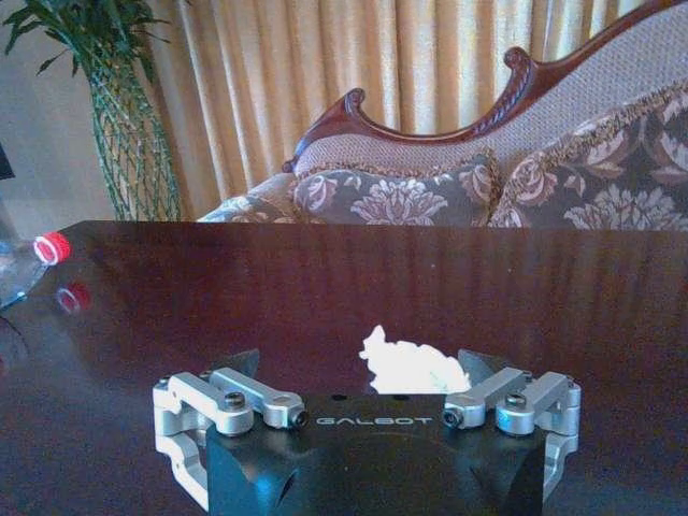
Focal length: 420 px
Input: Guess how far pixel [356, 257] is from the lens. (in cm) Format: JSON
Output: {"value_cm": 42.2}
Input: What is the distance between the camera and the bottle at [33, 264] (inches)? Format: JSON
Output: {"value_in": 16.9}
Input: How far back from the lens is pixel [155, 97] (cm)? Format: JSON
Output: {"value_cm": 241.1}
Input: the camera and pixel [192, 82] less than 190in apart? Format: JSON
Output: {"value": true}
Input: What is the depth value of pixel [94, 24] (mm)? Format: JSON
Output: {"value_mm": 1601}
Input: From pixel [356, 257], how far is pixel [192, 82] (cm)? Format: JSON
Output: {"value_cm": 230.7}
